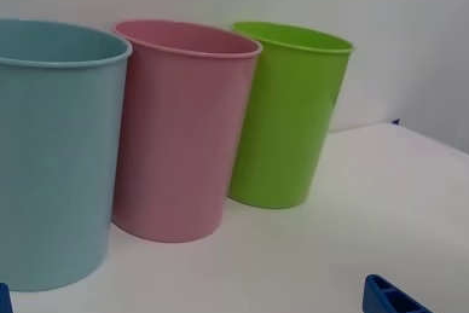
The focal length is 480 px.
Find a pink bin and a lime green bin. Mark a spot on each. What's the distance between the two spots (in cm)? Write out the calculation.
Pink bin: pixel (184, 106), depth: about 46.7 cm
Lime green bin: pixel (295, 91), depth: about 57.0 cm
Offset in the image plane: about 13.5 cm
Depth offset = 57.0 - 46.7 = 10.3 cm
Distance = sqrt(offset in the image plane^2 + depth offset^2) = sqrt(13.5^2 + 10.3^2) = 17.0 cm
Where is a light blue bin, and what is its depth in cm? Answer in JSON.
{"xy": [33, 134], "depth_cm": 37.1}
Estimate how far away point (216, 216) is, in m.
0.569
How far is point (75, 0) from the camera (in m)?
0.523
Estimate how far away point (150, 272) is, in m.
0.492
